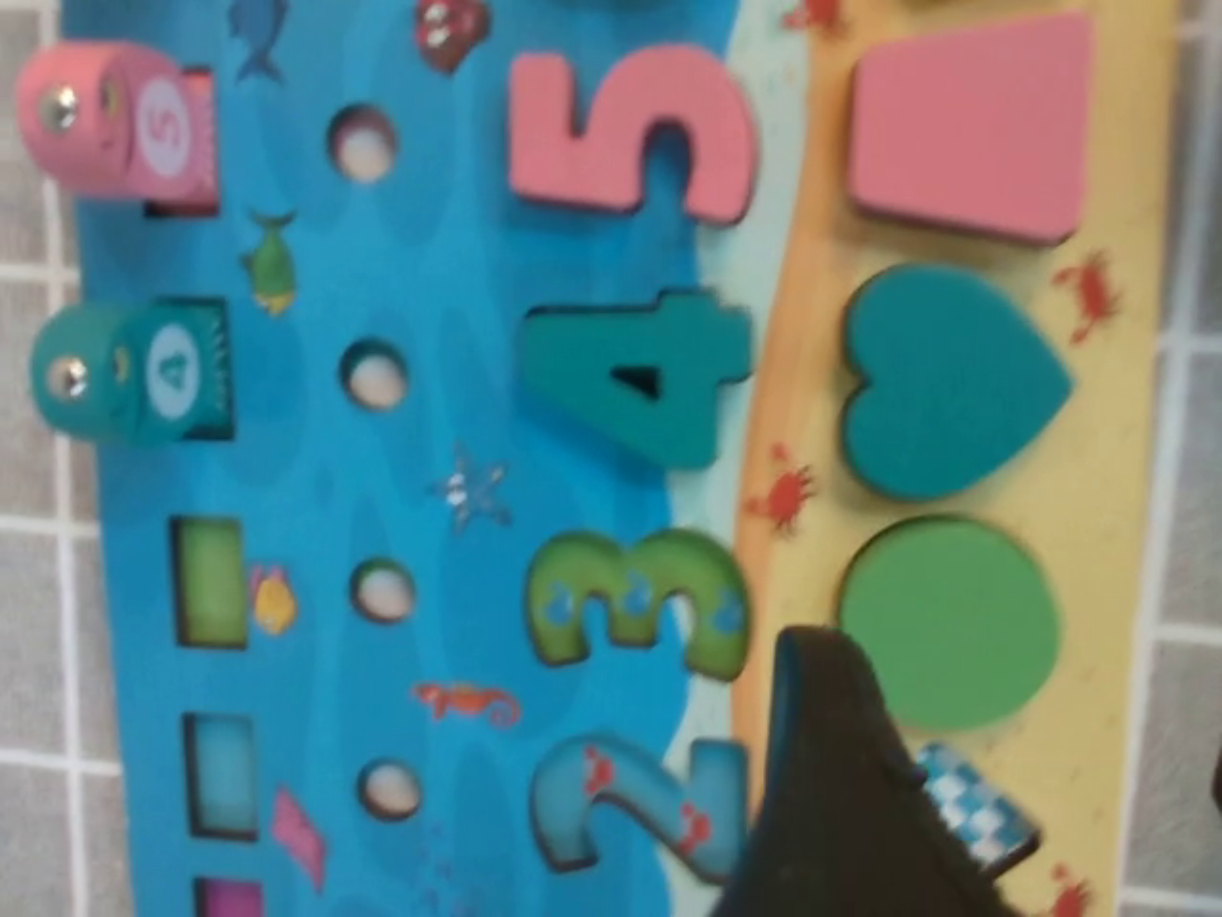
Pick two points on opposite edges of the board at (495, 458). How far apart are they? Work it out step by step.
Actual size ≈ 18.4 cm
Endpoints: (100, 458), (1144, 458)
Size in the image = 1144 − 100 = 1044 px
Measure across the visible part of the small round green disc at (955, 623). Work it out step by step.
Actual size ≈ 3.5 cm
Endpoints: (898, 523), (1008, 715)
Size in the image = √((1008 − 898)² + (715 − 523)²) = 221 px
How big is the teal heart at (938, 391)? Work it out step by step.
Actual size ≈ 3.5 cm
Endpoints: (861, 288), (995, 467)
Size in the image = √((995 − 861)² + (467 − 288)²) = 224 px
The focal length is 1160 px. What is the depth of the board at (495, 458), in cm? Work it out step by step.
Distance from the camera = focal length × actual size ÷ size in the image = 1160 × 18.4 ÷ 1044 = 20.4 cm
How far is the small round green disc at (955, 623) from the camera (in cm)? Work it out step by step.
Distance from the camera = focal length × actual size ÷ size in the image = 1160 × 3.5 ÷ 221 = 18.4 cm
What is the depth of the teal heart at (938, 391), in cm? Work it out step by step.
Distance from the camera = focal length × actual size ÷ size in the image = 1160 × 3.5 ÷ 224 = 18.1 cm
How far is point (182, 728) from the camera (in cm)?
22.5
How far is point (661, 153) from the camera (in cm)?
19.1
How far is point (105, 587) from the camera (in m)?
0.22
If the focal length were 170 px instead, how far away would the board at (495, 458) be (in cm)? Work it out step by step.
Distance from the camera = focal length × actual size ÷ size in the image = 170 × 18.4 ÷ 1044 = 3.0 cm
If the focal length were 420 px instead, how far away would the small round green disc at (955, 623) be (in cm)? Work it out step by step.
Distance from the camera = focal length × actual size ÷ size in the image = 420 × 3.5 ÷ 221 = 6.7 cm
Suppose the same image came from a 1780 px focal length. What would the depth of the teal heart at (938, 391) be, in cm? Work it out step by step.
Distance from the camera = focal length × actual size ÷ size in the image = 1780 × 3.5 ÷ 224 = 27.8 cm
